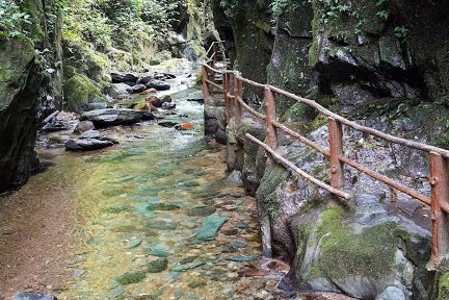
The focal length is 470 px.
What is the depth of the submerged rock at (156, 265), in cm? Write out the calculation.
Edge pixels: (146, 270), (168, 261)
Actual size ≈ 29.9 cm
Size in pixels = √((168 - 146)² + (270 - 261)²) = 24 px
Depth = focal length × actual size / size in pixels = 470 × 29.9 / 24 = 585.5 cm
